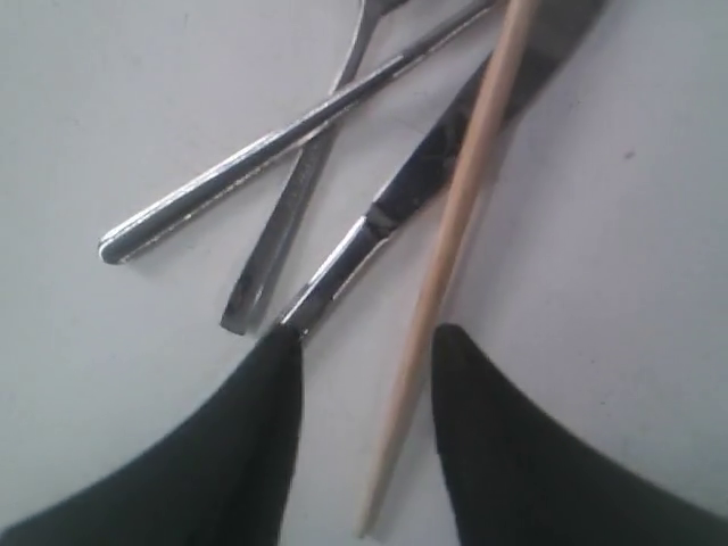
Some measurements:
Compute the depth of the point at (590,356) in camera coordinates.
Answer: 17.3 centimeters
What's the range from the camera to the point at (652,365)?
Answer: 17.1 centimeters
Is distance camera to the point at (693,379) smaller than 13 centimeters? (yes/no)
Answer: no
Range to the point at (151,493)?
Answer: 6.9 centimeters
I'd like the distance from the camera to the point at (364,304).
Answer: 17.5 centimeters
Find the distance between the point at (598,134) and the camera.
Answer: 16.8 centimeters
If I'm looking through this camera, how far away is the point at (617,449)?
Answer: 17.3 centimeters
